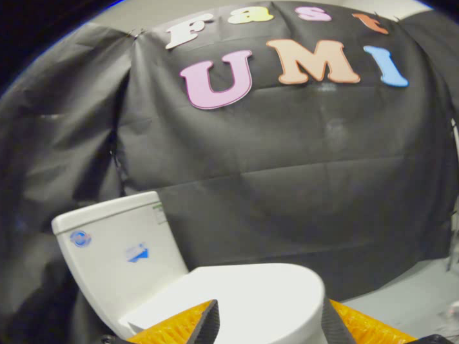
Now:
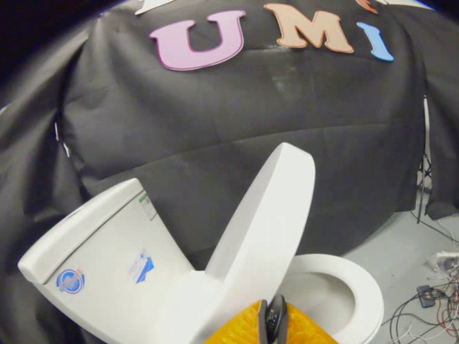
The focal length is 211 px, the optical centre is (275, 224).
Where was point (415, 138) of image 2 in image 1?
[439, 172]
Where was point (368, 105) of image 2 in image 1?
[379, 137]
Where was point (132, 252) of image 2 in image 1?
[133, 239]
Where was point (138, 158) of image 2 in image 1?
[169, 179]
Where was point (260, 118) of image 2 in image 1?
[268, 153]
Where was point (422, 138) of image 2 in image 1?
[452, 173]
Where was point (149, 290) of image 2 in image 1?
[137, 272]
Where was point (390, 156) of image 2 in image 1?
[409, 191]
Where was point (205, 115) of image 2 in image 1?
[222, 149]
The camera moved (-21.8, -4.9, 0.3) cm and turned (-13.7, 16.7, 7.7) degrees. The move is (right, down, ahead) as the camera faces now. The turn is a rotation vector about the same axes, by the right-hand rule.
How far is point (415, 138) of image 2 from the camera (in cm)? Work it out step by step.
Match in image 1: (439, 172)
Lens distortion: too large to triangulate
Depth by eye ~ 76.5 cm
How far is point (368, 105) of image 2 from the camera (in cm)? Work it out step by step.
Match in image 1: (379, 137)
Lens distortion: too large to triangulate
Depth by eye ~ 62.8 cm
